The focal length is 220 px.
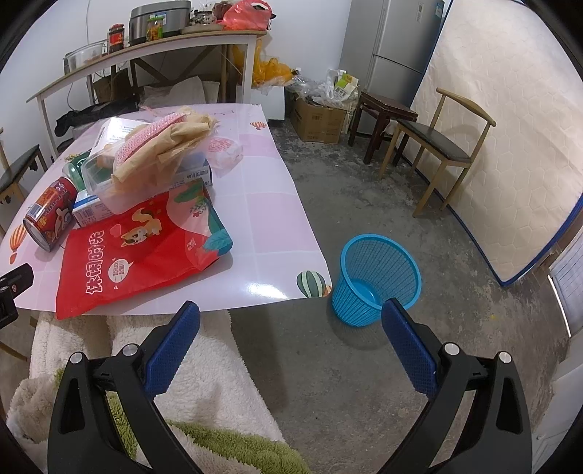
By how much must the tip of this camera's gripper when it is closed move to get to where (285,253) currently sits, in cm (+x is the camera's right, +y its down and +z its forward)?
(-0.5, -2.4, 9.7)

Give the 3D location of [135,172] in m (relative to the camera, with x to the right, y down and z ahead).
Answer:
(-0.129, -0.057, 0.149)

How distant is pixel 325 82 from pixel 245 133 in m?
1.945

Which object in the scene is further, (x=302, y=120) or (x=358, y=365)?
(x=302, y=120)

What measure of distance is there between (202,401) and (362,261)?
0.639 metres

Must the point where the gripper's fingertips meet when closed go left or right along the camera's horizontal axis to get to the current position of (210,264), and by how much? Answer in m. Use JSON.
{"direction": "left", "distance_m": 0.070}

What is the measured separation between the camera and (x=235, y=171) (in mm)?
311

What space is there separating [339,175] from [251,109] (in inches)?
31.95

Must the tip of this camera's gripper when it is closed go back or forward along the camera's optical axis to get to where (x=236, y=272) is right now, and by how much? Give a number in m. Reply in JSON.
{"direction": "forward", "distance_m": 0.073}

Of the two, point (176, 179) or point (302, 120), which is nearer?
point (176, 179)

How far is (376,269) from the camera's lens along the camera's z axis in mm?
706

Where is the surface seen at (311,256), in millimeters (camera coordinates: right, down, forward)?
(23, 16, 230)

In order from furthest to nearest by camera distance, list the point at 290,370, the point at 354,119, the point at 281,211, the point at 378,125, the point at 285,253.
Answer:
1. the point at 354,119
2. the point at 378,125
3. the point at 290,370
4. the point at 281,211
5. the point at 285,253

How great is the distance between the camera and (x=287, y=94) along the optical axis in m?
1.516

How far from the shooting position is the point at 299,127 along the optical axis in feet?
4.861

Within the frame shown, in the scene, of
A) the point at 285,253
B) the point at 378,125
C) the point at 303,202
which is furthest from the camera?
the point at 378,125

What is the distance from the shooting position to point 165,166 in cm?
19.5

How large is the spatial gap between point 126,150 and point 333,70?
7.272 ft

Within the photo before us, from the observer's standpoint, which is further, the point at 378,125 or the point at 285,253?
the point at 378,125

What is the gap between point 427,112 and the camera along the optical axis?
4.073 feet

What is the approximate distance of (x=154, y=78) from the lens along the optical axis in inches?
47.30

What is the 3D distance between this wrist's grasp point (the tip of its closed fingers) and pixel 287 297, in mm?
65

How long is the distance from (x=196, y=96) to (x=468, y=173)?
175.2cm

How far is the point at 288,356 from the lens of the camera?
0.584 metres

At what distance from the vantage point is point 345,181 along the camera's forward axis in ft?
3.950

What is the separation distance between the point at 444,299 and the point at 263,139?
91.5 centimetres

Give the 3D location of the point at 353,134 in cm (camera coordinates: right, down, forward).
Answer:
(47.3, -78.5, 146.6)
